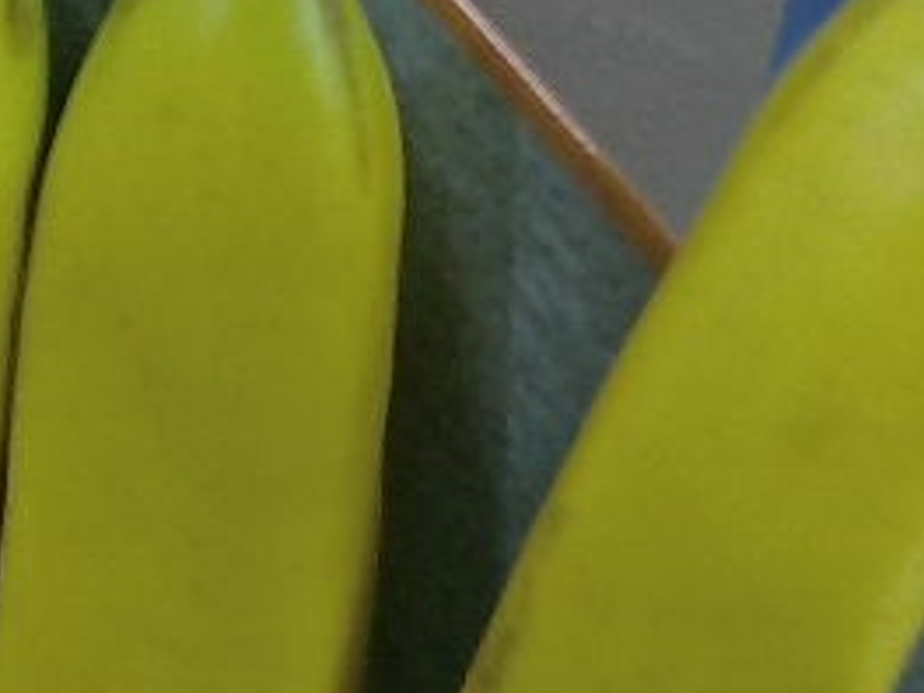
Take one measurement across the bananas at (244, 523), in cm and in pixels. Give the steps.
Physical span ~ 3.4 cm
Endpoints: (9, 493), (377, 540)
Apparent span = sqrt((377 - 9)**2 + (540 - 493)**2) = 371 px
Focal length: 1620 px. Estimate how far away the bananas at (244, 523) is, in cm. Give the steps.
Distance from the camera = focal length * physical span / apparent span = 1620 * 3.4 / 371 = 14.8 cm
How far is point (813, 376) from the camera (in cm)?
12.9
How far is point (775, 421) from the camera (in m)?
0.130
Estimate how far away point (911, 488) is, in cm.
13.0
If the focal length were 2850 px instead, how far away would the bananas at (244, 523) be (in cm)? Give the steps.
Distance from the camera = focal length * physical span / apparent span = 2850 * 3.4 / 371 = 26.1 cm
